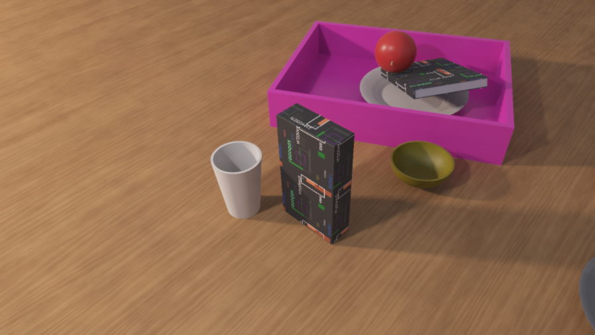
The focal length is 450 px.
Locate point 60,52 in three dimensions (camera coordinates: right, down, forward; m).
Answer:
(-0.569, -0.275, 1.087)

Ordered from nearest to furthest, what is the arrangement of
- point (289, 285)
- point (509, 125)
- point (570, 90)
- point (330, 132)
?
point (330, 132), point (289, 285), point (509, 125), point (570, 90)

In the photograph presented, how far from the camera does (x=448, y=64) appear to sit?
0.87 meters

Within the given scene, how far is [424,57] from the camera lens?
3.162 feet

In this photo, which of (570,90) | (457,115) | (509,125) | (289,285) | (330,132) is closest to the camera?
(330,132)

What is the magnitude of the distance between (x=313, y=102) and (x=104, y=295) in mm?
432

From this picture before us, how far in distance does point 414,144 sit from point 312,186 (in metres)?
0.23

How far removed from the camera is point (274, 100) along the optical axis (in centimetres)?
79.4

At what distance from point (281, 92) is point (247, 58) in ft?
0.96

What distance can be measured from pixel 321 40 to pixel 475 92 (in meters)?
0.35

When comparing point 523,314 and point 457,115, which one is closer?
point 523,314

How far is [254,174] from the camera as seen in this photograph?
0.61 m

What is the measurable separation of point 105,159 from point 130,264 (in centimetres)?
24.5

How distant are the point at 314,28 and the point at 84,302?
68.3cm

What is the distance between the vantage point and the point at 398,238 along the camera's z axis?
628mm

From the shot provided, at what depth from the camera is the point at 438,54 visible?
950mm

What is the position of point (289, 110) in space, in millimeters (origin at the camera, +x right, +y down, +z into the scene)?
(-10, -72, 568)

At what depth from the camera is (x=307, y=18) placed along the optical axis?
1.19 metres

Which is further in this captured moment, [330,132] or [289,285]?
[289,285]

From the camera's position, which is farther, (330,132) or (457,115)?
(457,115)

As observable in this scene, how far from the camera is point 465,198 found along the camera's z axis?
26.85 inches

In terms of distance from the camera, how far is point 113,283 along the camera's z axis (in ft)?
1.93

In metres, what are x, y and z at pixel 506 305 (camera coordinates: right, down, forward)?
(0.252, 0.166, 0.546)
